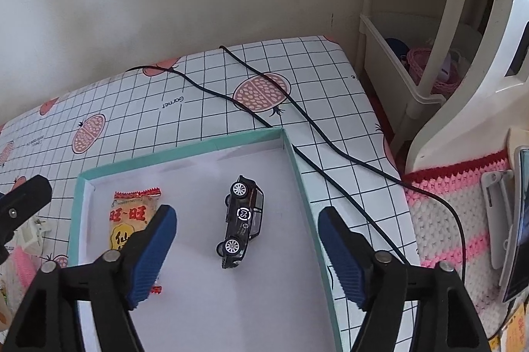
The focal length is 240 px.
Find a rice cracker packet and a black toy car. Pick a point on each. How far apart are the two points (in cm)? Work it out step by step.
Rice cracker packet: pixel (132, 211), depth ≈ 19.0 cm
Black toy car: pixel (245, 199), depth ≈ 17.7 cm
Offset in the image plane ≈ 10.3 cm
Depth offset = 19.0 - 17.7 = 1.3 cm
Total distance = √(offset in the image plane² + depth offset²) = √(10.3² + 1.3²) = 10.4 cm
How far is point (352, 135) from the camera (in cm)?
22.7
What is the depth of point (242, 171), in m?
0.223
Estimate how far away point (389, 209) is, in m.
0.180
